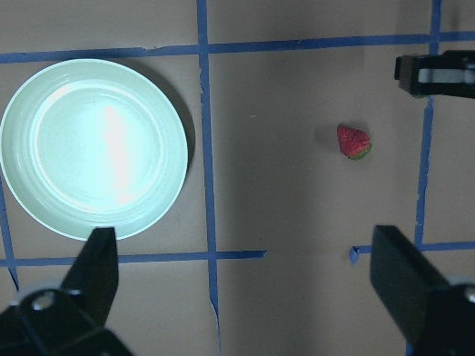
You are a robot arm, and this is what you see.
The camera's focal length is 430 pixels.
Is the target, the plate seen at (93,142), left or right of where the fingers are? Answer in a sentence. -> Relative to the end effector, the plate seen at (93,142) falls on the left.
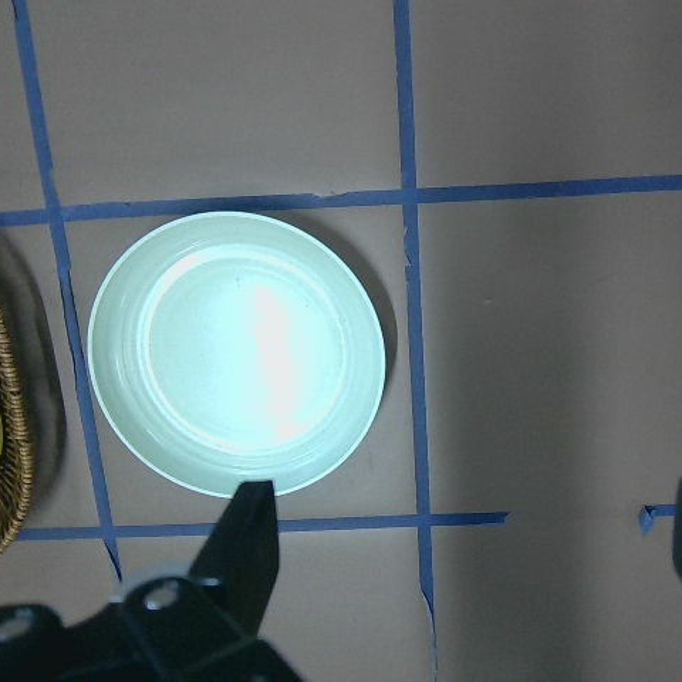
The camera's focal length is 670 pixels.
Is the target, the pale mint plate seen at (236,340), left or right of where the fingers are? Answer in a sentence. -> Relative to the end effector, the pale mint plate seen at (236,340) falls on the left.
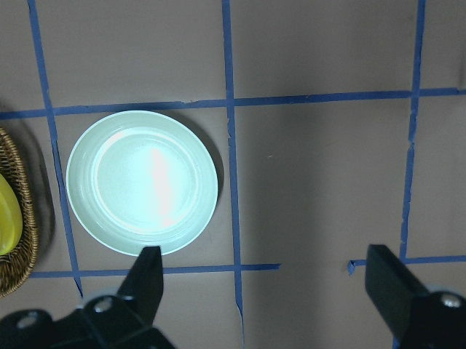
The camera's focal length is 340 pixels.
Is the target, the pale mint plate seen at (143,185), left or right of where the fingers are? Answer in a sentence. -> Relative to the end effector, the pale mint plate seen at (143,185) falls on the left.
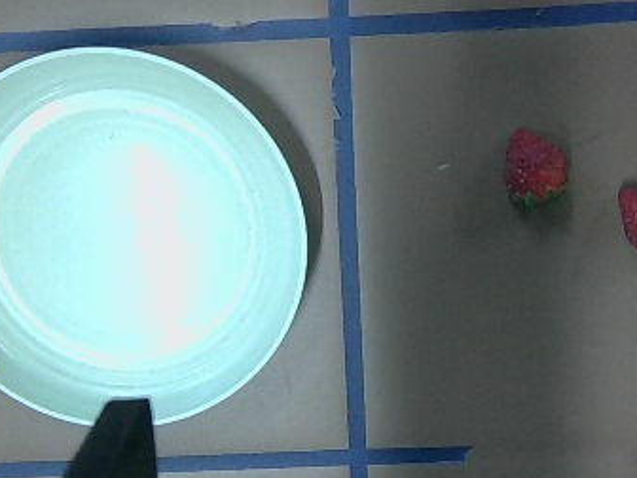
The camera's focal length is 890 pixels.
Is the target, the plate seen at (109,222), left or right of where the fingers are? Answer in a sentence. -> Relative to the end effector, the plate seen at (109,222) falls on the left.
